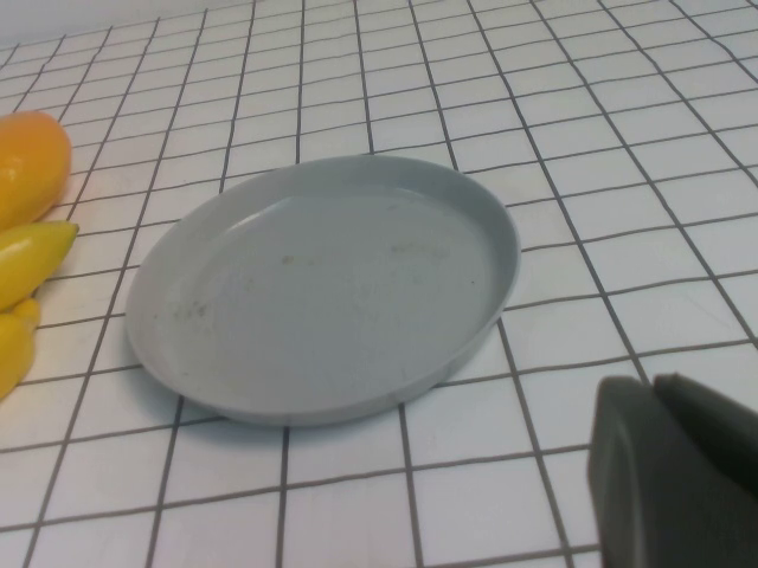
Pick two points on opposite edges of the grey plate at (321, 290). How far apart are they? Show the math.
Real size ≈ 18.6 cm
Edges: (129, 341), (518, 244)
Size in the image = sqrt((518 - 129)^2 + (341 - 244)^2) = 401 px
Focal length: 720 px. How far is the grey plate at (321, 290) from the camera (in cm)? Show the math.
Distance from the camera = focal length * real size / size in the image = 720 * 18.6 / 401 = 33.4 cm
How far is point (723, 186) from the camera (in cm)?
37.6
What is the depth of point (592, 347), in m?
0.306
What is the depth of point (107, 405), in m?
0.325
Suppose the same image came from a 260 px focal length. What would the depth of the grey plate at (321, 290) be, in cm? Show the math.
Distance from the camera = focal length * real size / size in the image = 260 * 18.6 / 401 = 12.1 cm
